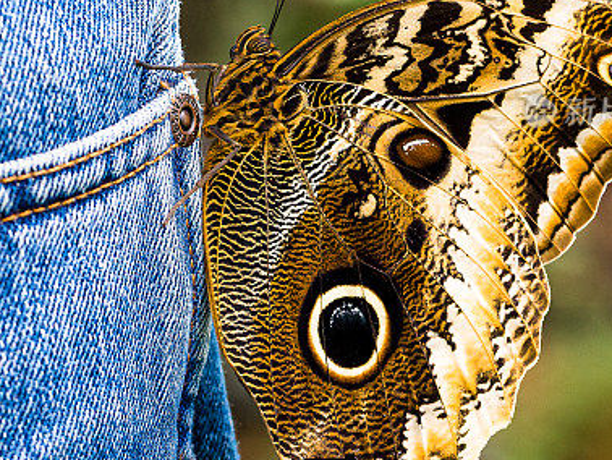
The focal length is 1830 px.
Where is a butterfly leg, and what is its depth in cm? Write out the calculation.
Pixel: (208, 170)
Edge pixels: (165, 225), (230, 138)
Apparent span = sqrt((230 - 165)^2 + (225 - 138)^2) = 109 px
Physical span: about 1.9 cm
Distance from the camera = focal length * physical span / apparent span = 1830 * 1.9 / 109 = 31.9 cm
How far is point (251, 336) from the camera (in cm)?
32.3
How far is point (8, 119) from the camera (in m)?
0.266
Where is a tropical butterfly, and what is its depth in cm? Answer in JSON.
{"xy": [420, 214], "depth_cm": 33.2}
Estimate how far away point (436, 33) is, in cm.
33.4
